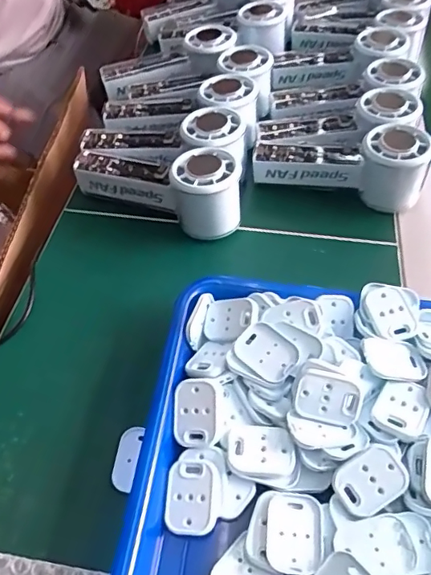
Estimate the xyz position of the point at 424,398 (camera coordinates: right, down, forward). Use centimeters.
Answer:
(12.7, 6.7, 31.0)

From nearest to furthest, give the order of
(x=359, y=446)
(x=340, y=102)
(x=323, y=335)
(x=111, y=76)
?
(x=359, y=446) < (x=323, y=335) < (x=340, y=102) < (x=111, y=76)

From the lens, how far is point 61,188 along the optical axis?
0.541 m

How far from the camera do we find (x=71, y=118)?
22.44 inches

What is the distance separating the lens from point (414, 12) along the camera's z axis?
562 millimetres

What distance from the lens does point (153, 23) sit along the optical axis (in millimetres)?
639

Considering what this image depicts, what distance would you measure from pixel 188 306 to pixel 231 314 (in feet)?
0.099

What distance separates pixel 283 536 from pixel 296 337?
0.115 m

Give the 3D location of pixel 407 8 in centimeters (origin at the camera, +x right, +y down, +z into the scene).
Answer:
(21.6, -31.4, 56.7)

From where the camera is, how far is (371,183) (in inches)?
17.50

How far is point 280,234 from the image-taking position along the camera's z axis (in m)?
0.451

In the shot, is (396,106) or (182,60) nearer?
(396,106)

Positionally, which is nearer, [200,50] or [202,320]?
[202,320]

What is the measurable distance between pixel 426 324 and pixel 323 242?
0.123 meters

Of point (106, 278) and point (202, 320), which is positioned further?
point (106, 278)

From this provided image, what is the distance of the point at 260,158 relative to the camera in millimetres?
459

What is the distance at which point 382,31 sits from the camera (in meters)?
0.545

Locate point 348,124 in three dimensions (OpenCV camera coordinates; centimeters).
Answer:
(12.5, -15.3, 47.4)

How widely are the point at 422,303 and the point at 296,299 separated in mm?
90

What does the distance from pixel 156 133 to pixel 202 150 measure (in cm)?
7.1

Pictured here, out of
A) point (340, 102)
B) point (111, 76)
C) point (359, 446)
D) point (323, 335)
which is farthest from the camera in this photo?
point (111, 76)

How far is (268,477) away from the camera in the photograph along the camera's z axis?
29.7 centimetres

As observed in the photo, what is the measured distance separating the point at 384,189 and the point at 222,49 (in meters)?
0.238
